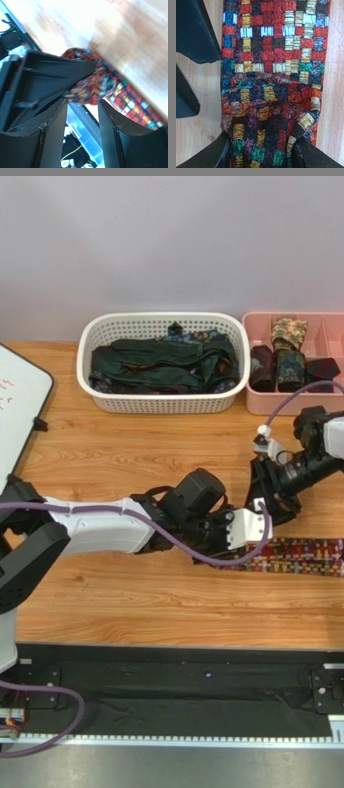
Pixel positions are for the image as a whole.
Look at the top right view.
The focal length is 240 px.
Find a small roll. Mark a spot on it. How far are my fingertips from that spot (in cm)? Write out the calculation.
Where the fingertips would meet: pixel (263, 128), depth ~ 14.9 cm
Small roll: pixel (269, 107), depth ~ 13.9 cm
Ahead = object depth - fingertip depth = 13.9 - 14.9 = -1.0 cm
Right of the fingertips ~ 0.4 cm
Down from the fingertips ~ -1.4 cm
Distance = sqrt(ahead**2 + right**2 + down**2) = sqrt((-1.0)**2 + 0.4**2 + (-1.4)**2) = 1.8 cm
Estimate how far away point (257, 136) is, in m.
0.124
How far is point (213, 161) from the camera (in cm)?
8.6
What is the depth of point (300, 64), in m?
0.145
